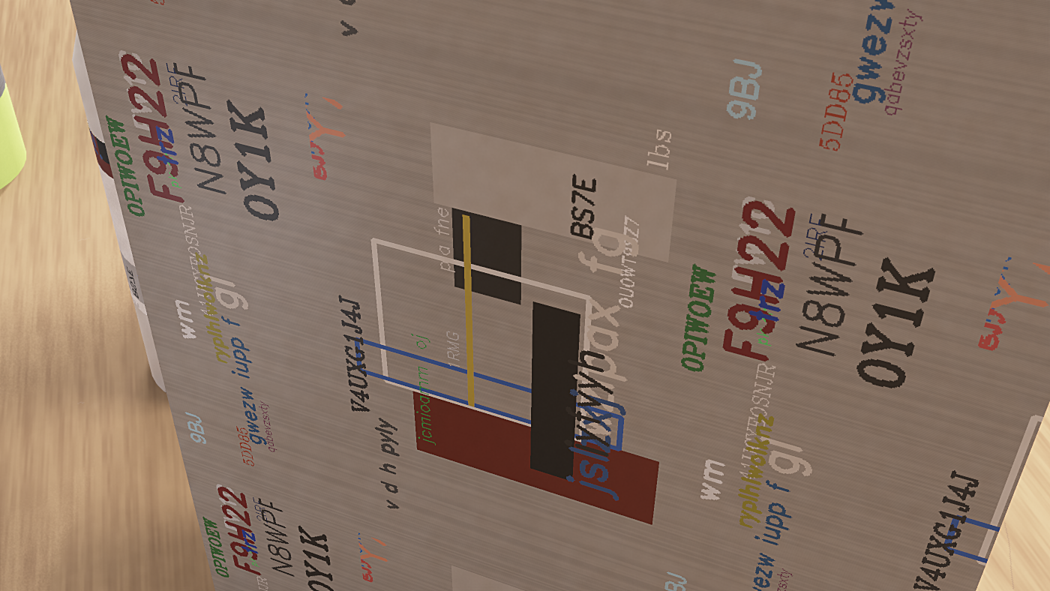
1. Which object has the greater depth, the spot at pixel x=815, y=26 or the spot at pixel x=725, y=450?
The spot at pixel x=725, y=450
2. Which object has the greater depth, the spot at pixel x=166, y=418 or the spot at pixel x=661, y=25?
The spot at pixel x=166, y=418
3. Which object has the greater depth, the spot at pixel x=190, y=7 or the spot at pixel x=377, y=377?
The spot at pixel x=377, y=377
4. 370 millimetres — is the spot at pixel x=1022, y=326 closer than that to the camera?
Yes
5. Based on this photo, what's the distance between the spot at pixel x=725, y=450 and the spot at pixel x=190, y=7? A rough figure will do. Say it as you would aloud.
One hundred forty-two millimetres
